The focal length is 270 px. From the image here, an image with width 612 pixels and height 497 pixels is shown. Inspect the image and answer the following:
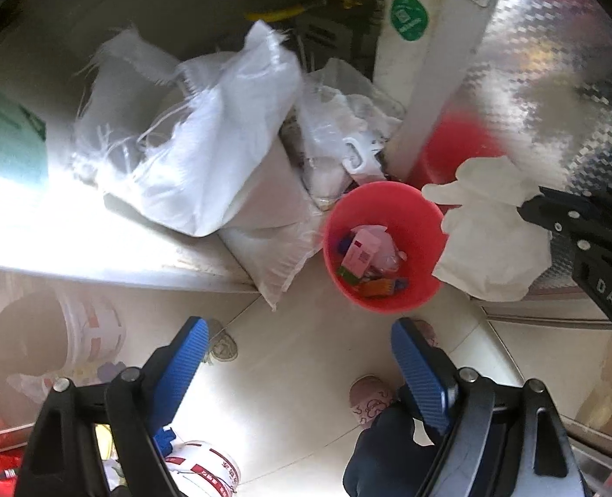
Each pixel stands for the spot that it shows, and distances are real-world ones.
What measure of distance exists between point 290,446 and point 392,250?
0.590 meters

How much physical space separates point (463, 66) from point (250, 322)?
67.0 cm

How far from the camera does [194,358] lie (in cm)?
9.3

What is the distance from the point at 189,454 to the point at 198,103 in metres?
0.806

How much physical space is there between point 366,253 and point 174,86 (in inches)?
19.31

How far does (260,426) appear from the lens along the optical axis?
607mm

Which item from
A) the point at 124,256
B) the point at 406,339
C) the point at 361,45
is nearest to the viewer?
the point at 406,339

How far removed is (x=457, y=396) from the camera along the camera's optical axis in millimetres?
63

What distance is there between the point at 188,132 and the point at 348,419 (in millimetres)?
709

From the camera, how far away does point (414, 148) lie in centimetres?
36.6

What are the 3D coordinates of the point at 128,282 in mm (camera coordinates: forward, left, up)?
(171, 136, -27)

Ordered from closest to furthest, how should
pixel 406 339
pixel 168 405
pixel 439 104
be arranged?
pixel 168 405 → pixel 406 339 → pixel 439 104

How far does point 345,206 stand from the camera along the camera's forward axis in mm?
463

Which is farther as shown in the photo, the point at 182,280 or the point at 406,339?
the point at 182,280

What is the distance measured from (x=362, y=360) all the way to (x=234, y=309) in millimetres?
348

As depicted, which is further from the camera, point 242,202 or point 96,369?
point 96,369

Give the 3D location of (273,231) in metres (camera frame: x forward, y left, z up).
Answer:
(0.515, 0.063, 0.034)

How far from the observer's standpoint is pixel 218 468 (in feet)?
1.692

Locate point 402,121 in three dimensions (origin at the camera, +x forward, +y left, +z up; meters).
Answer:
(0.335, -0.140, 0.182)

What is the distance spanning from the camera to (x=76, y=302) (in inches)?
20.47

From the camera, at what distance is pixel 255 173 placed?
0.285m

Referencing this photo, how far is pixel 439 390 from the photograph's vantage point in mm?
65

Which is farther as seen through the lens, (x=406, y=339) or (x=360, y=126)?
(x=360, y=126)
